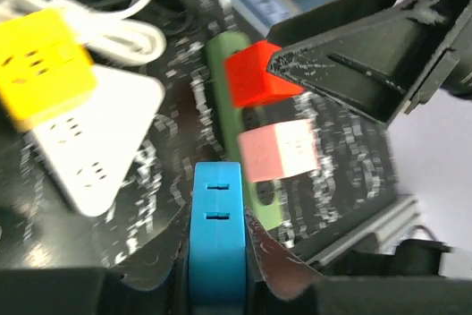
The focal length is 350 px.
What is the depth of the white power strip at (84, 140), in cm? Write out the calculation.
Real span ~ 11.3 cm
Edge pixels: (62, 187), (118, 70)
Span in the image = sqrt((118 - 62)**2 + (187 - 70)**2) = 130 px
Depth = focal length * real span / span in the image = 350 * 11.3 / 130 = 30.4 cm
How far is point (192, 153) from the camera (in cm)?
40.6
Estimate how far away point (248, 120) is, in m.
0.427
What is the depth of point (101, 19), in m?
0.319
